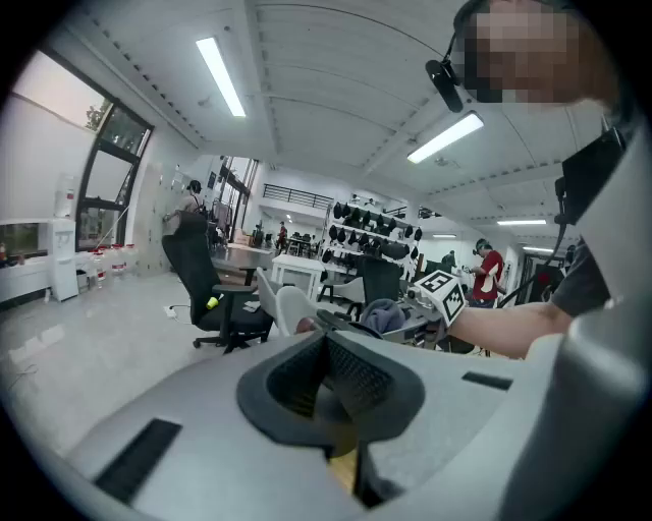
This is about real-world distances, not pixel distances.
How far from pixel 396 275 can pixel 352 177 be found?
288.9 centimetres

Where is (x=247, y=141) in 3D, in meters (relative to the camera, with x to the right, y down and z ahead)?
(-1.653, -2.428, 2.651)

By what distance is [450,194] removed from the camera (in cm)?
291.2

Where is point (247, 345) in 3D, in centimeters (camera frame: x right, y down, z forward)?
(-63.0, 74.0, 107.4)

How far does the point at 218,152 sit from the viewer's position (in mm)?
2706

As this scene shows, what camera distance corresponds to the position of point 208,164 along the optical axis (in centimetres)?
315.5

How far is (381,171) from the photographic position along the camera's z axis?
316.0cm

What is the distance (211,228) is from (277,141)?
3.086 meters

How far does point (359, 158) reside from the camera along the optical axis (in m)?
2.863

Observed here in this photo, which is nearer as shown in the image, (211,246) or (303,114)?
(303,114)

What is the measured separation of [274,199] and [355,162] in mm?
3756

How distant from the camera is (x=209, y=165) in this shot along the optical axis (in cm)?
320.7

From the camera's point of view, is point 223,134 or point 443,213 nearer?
point 223,134

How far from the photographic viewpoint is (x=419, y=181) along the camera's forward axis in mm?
3124

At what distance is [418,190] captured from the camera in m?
3.545

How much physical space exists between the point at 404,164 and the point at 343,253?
221.7 cm

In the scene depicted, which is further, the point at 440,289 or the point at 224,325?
the point at 224,325

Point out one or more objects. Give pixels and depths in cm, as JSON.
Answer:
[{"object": "cloth", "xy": [386, 313], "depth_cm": 23.3}]
